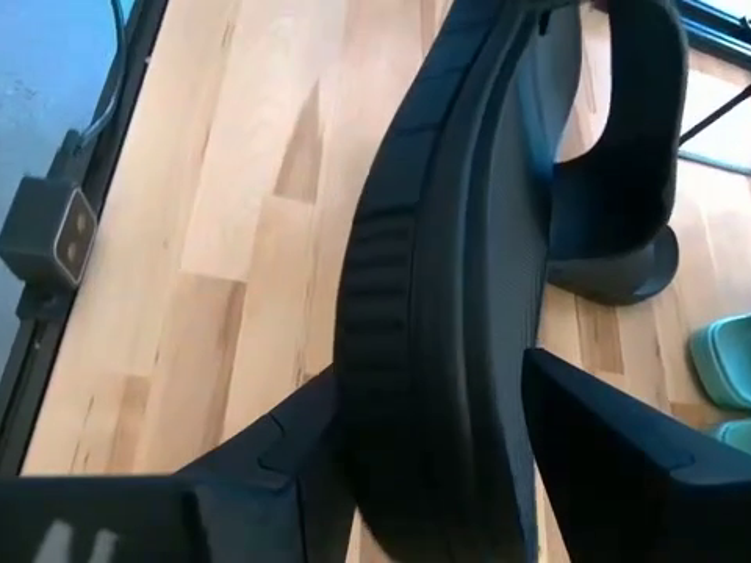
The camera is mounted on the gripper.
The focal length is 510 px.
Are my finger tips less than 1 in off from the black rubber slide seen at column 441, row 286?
no
